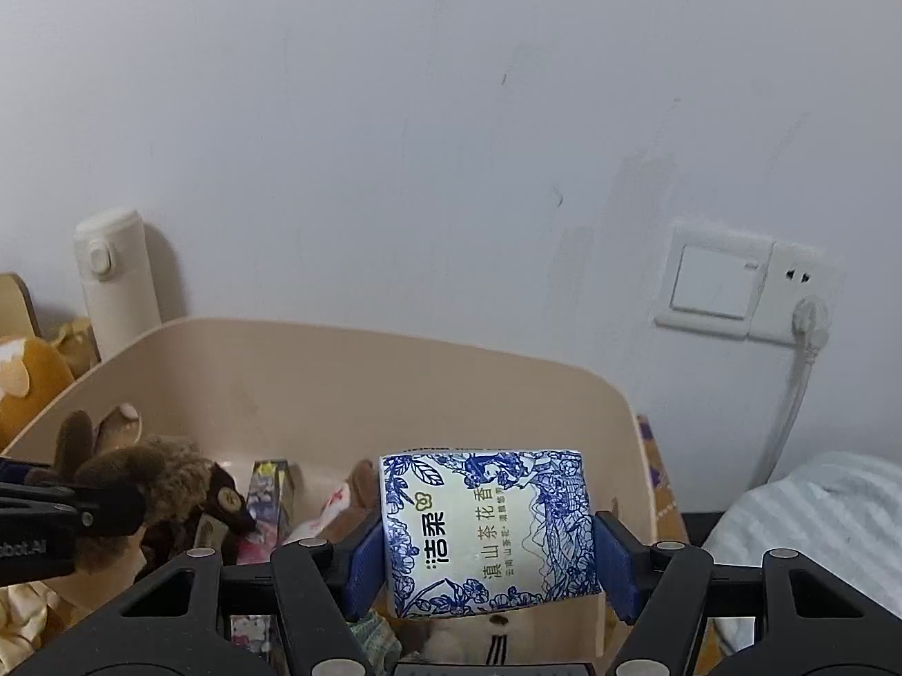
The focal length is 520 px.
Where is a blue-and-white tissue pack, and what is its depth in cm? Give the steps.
Location: (491, 527)
Edges: (484, 449), (495, 614)
Apparent size = √((495 − 484)² + (614 − 449)²) = 165 px
Physical size ≈ 4.4 cm
Depth = focal length × physical size ÷ apparent size = 520 × 4.4 ÷ 165 = 13.9 cm
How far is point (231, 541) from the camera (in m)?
0.26
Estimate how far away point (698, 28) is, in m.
0.27
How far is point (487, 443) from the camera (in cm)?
30.5
